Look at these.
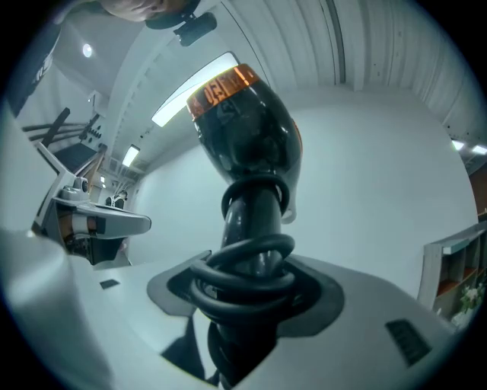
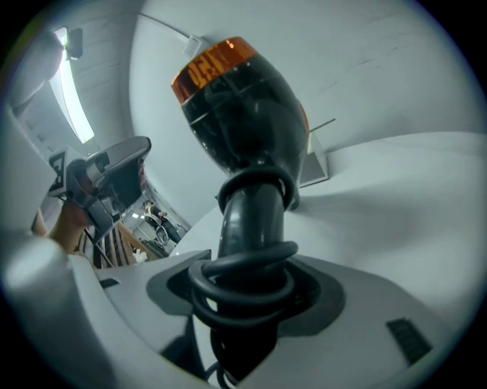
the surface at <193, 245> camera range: 44.0 cm
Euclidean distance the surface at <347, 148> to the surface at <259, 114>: 31.5 cm
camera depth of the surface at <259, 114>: 7.4 cm
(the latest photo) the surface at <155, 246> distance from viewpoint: 279.8 cm
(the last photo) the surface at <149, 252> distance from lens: 234.2 cm
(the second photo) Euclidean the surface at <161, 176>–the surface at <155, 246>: 271.2 cm
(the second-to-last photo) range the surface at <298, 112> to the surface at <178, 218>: 152.7 cm
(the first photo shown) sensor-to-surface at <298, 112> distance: 81.4 cm
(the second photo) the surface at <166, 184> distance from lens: 157.2 cm
